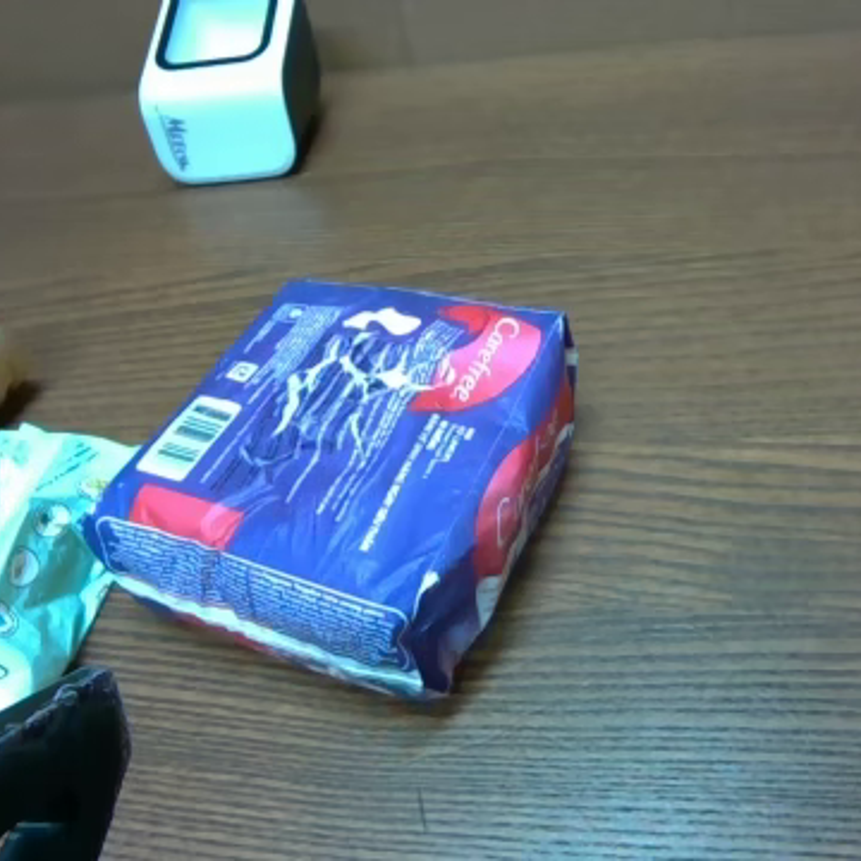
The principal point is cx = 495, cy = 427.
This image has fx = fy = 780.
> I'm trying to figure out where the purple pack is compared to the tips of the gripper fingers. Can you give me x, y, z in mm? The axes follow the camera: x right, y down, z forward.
(-49, -10, 121)
